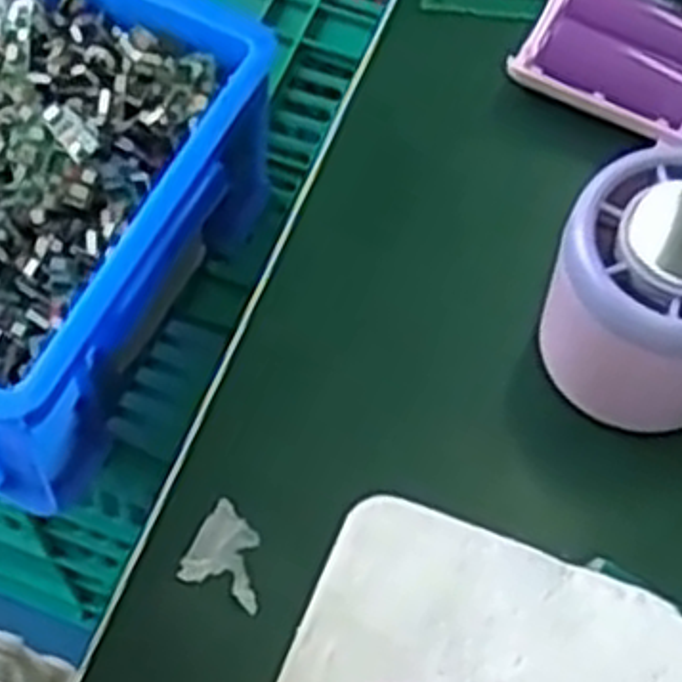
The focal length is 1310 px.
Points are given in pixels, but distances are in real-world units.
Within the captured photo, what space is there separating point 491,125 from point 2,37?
1.247 feet

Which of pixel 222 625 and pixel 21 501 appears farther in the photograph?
pixel 21 501

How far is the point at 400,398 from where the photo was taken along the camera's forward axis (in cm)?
36.0

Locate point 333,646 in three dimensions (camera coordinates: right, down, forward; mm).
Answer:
(-2, 74, 312)

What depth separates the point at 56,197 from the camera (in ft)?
2.193

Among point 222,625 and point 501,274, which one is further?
point 501,274

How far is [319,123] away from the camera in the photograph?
85.8 cm

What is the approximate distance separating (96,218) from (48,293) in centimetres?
4.5

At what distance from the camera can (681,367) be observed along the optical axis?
0.314m

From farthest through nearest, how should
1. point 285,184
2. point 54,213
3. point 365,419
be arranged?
point 285,184 > point 54,213 > point 365,419

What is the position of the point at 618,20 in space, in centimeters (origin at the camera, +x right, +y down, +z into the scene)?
(8.2, -9.4, 39.5)

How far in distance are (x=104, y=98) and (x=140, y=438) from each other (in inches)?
7.28

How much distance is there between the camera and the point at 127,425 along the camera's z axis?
733 mm

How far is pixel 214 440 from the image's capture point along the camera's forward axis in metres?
0.351

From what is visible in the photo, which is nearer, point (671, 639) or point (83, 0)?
point (671, 639)

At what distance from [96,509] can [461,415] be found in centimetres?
50.8

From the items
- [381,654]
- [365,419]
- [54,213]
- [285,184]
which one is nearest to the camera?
[381,654]

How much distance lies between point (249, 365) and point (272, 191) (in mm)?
451

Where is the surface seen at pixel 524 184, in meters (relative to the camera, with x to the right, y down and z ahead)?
(0.055, -0.047, 0.398)

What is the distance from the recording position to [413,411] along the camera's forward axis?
0.357 m

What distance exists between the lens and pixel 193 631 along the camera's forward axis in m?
0.326

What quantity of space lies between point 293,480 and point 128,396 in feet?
1.346

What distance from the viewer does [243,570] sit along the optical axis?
33.2 centimetres
